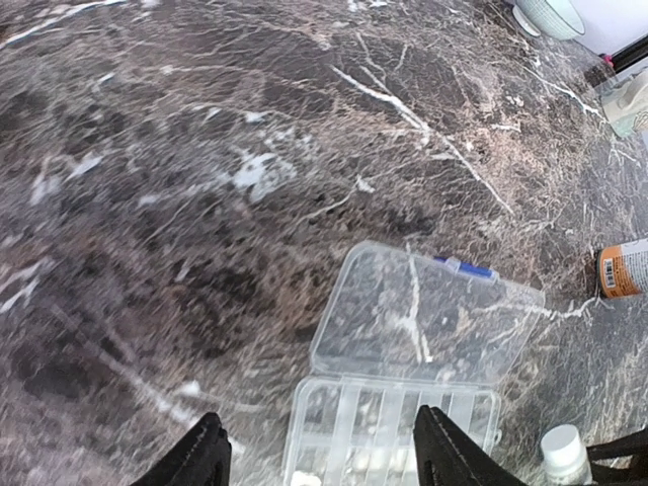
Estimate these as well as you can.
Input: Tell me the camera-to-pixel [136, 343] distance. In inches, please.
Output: Somewhere near 5.6 inches.
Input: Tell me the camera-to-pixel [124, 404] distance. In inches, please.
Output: Somewhere near 5.3 inches.
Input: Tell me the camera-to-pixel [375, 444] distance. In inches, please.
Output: Somewhere near 6.6 inches.
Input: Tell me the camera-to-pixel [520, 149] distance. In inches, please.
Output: Somewhere near 10.1 inches.
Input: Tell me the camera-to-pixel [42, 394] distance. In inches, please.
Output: Somewhere near 4.8 inches.
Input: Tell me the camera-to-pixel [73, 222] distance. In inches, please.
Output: Somewhere near 5.6 inches.
